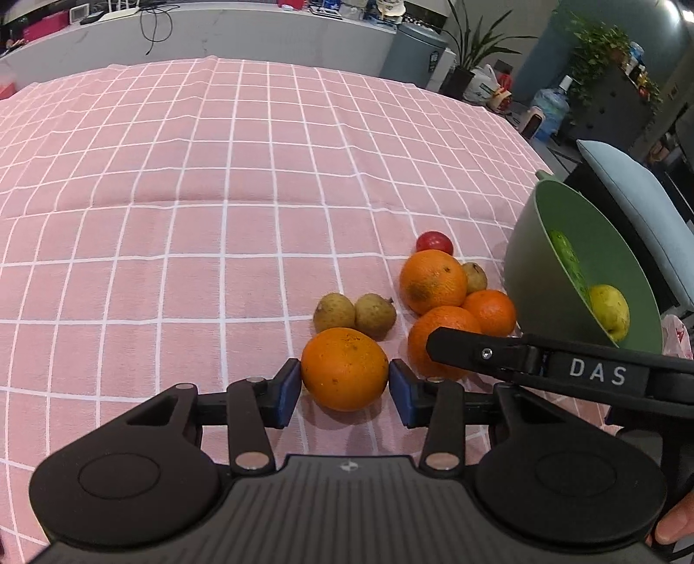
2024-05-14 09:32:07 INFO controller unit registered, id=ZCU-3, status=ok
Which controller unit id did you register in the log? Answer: The registered controller unit id is ZCU-3.
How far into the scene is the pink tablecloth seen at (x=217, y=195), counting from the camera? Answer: Depth: 23.4cm.
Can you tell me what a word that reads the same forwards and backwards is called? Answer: A palindrome
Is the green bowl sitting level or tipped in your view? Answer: It looks tipped to one side in my view.
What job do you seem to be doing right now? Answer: Picking up fruit
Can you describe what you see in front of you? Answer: A black gripper is at an orange on a table with a pink and white checked cloth, with more fruit and a tilted green bowl nearby.
